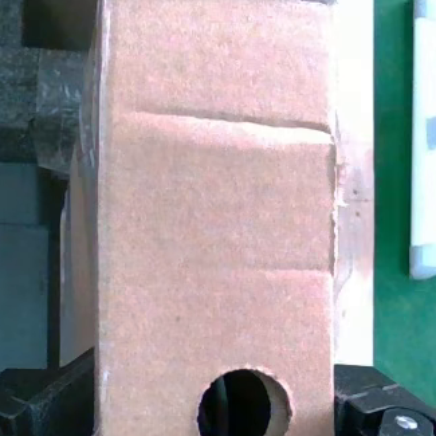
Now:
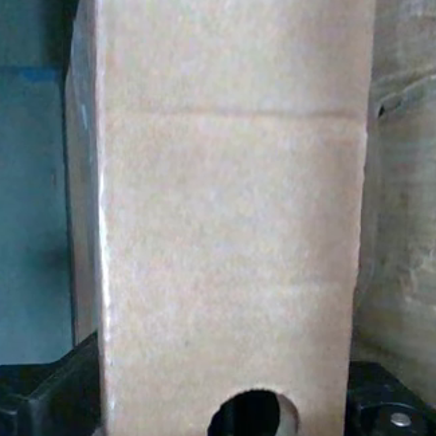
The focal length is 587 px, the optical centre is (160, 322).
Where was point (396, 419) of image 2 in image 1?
on the gripper
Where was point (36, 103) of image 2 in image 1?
[33, 242]
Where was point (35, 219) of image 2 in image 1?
[27, 312]
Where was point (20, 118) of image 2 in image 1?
[22, 251]
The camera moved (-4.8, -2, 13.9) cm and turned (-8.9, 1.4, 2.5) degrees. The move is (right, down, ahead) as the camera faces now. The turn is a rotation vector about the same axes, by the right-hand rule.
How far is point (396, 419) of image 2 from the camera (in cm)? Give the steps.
In image 1: it moves with the camera, so can't triangulate
Depth by eye ~ 11.6 cm
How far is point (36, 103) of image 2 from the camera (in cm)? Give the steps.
In image 1: (33, 242)
Lens distortion: small
Without the rotation = (33, 242) rotated by (8.9, -1.4, -2.5) degrees = (8, 152)
Shift in y = 152 - 103 = 49 px
Pixels from centre = 152 - 322 = -170 px
Depth = (focal length * move down - pixels from centre * move ahead) / shift = (587 * (-2) - (-170) * 13.9) / 49 = (-1174 - (-2363)) / 49 = 1189 / 49 = 24.3 cm
